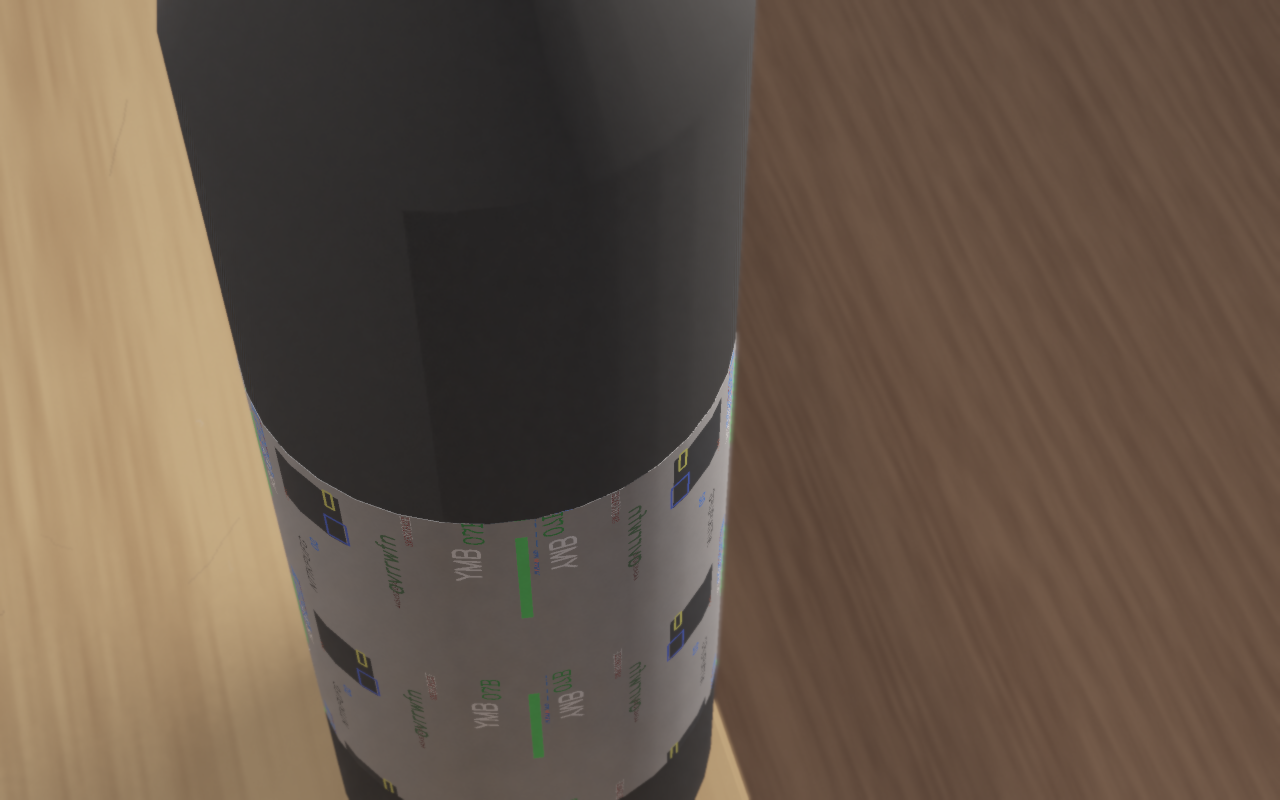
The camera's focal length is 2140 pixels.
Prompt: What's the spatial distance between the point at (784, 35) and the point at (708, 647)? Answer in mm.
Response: About 1400 millimetres, straight-line.

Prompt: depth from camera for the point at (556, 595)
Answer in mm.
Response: 372 millimetres or so.

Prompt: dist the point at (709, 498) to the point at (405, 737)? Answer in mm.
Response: Around 82 millimetres.

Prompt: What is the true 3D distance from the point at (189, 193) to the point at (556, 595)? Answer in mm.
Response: Close to 270 millimetres.

